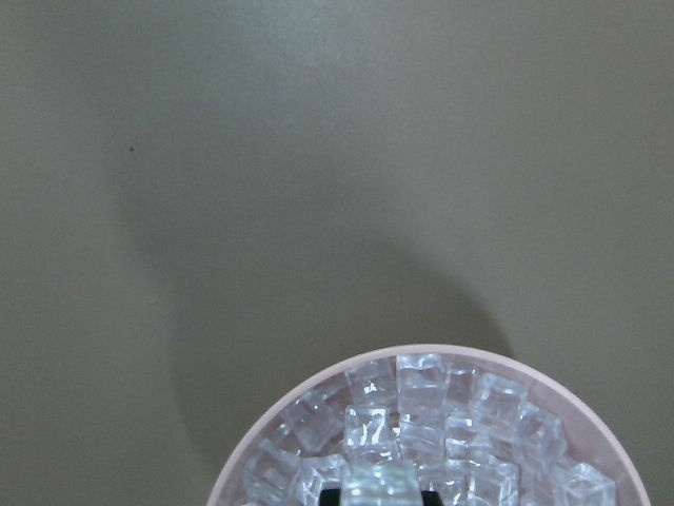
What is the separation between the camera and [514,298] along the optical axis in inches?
12.11

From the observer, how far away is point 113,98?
11.98 inches

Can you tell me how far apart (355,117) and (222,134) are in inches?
3.30

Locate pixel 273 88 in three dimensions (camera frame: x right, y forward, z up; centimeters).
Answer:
(-4.1, 30.6, 10.3)

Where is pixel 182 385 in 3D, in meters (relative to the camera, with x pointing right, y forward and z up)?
(-0.097, 0.303, -0.083)

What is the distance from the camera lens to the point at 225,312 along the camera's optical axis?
11.97 inches

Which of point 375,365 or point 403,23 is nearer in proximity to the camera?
point 375,365

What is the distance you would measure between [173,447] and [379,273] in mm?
168

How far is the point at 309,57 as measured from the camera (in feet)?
1.006

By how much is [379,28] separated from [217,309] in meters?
0.204

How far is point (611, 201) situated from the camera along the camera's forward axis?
30.9 centimetres

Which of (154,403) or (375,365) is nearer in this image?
(375,365)

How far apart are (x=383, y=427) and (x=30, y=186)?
0.257 metres

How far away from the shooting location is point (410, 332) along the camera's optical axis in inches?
12.05

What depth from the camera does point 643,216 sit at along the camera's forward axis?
0.310 metres

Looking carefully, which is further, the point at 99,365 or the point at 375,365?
the point at 99,365

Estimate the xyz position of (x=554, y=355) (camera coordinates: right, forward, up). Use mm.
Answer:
(137, 308, -66)

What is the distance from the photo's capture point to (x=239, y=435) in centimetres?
30.3

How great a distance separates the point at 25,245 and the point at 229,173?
5.26 inches

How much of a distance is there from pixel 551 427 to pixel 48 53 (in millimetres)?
361

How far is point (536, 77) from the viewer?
309mm
